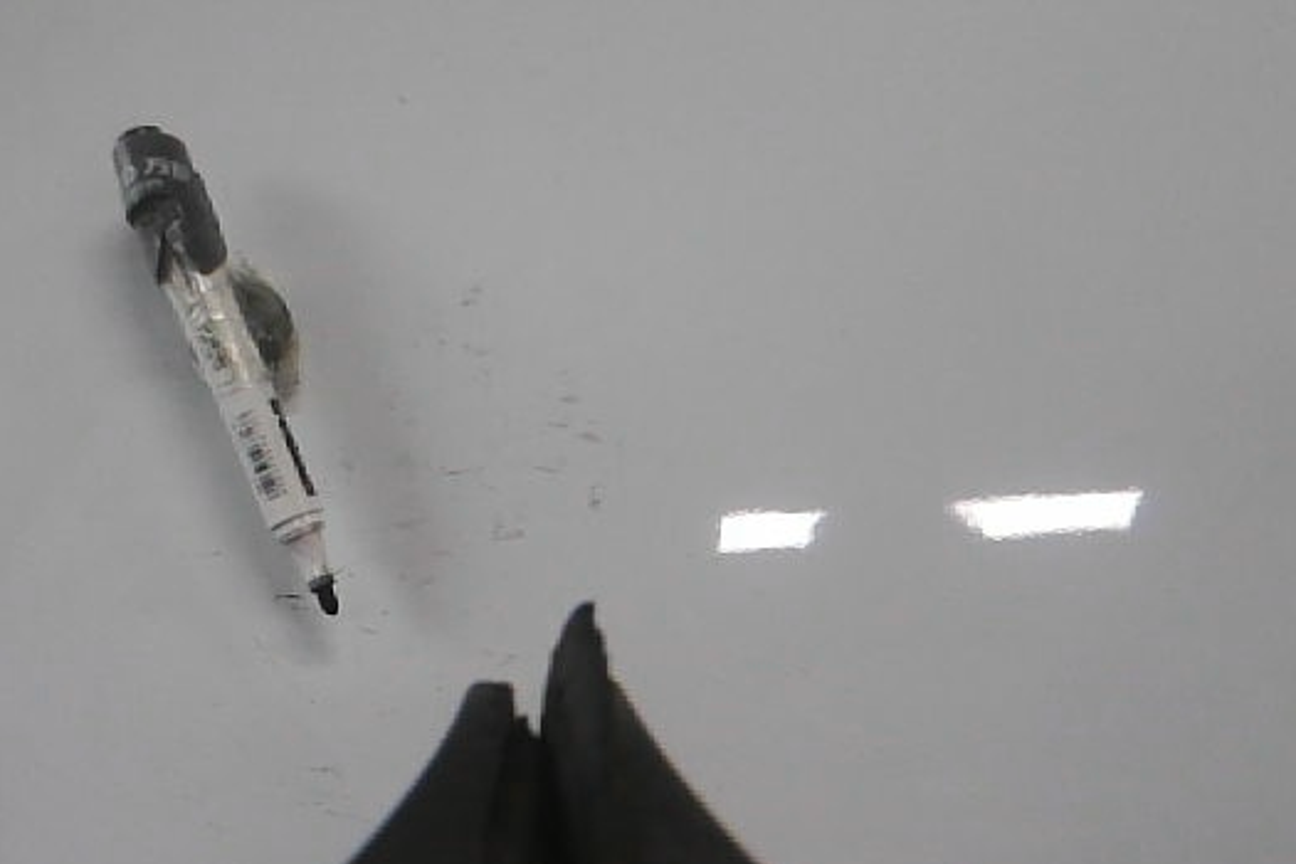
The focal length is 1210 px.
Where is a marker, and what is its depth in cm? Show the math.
Pixel: (233, 317)
Edge pixels: (144, 126), (322, 517)
Apparent span = sqrt((322 - 144)^2 + (517 - 126)^2) = 430 px
Real span: about 11.3 cm
Distance from the camera = focal length * real span / apparent span = 1210 * 11.3 / 430 = 31.8 cm
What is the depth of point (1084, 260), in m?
0.327
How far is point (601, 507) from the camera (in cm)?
33.1
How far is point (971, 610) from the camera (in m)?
0.321
